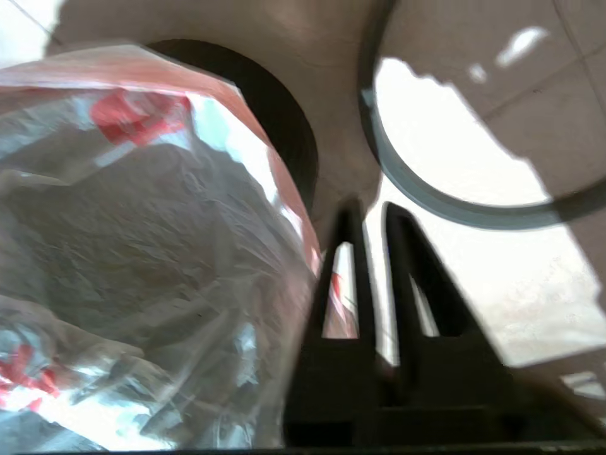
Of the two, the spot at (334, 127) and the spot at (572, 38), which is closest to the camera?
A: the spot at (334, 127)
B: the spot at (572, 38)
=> B
